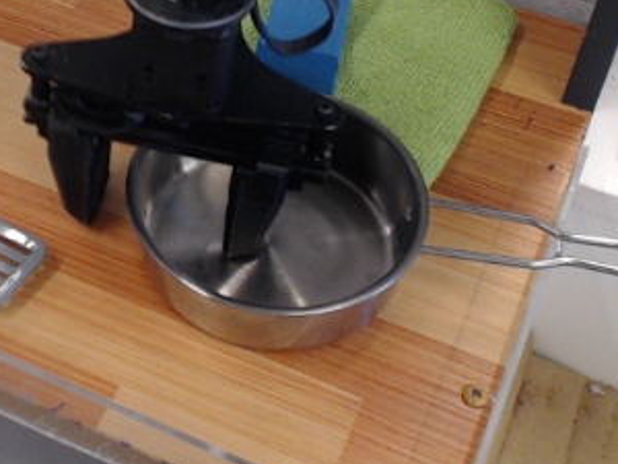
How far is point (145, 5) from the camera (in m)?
0.353
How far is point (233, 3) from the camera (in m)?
0.354
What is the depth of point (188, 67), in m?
0.372
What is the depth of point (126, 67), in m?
0.399
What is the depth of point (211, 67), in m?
0.370
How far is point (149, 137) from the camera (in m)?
0.408
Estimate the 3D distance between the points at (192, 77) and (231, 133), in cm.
3.8
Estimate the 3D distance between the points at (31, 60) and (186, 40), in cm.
5.9
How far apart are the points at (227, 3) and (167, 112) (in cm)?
4.7
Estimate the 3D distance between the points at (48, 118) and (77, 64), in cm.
2.5
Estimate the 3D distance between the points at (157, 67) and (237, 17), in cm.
3.4
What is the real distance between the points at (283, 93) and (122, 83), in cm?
5.1
